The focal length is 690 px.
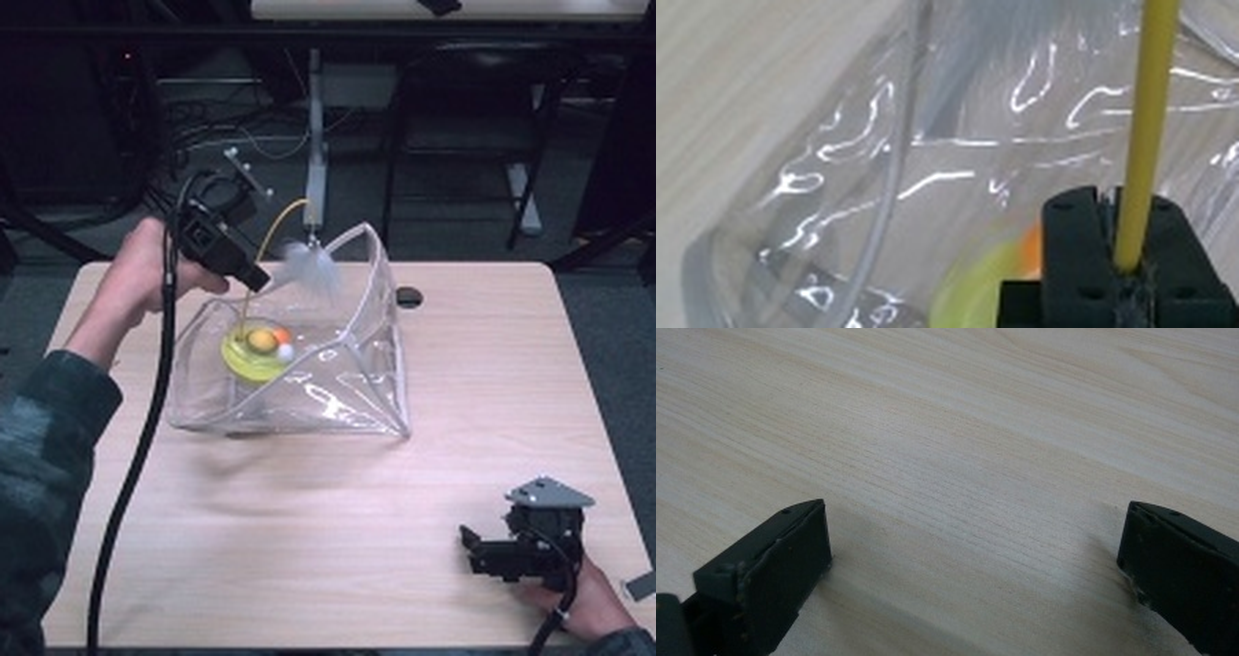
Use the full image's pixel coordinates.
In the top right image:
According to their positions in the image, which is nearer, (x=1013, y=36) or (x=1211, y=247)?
(x=1211, y=247)

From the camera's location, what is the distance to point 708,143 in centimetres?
37.7

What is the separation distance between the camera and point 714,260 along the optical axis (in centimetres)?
35.9

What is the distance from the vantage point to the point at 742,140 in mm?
375

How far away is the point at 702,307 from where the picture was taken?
0.35 meters

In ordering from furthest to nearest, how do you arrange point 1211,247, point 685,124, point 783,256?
1. point 685,124
2. point 783,256
3. point 1211,247

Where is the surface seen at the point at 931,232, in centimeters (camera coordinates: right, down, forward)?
(-0.7, 3.4, 34.9)

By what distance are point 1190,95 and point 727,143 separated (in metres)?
0.24

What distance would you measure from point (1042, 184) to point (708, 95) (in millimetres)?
182

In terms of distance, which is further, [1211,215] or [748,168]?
[748,168]

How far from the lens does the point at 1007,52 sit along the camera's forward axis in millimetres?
366

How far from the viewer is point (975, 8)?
0.37m

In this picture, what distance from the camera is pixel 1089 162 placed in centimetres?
34.9

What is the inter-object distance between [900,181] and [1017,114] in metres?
0.07

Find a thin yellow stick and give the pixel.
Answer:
[1158, 36]

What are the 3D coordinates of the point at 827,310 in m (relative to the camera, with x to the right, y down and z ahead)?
(-0.057, 0.072, 0.341)

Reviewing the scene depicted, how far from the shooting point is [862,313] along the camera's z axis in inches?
13.45

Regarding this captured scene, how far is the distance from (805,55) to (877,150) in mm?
67
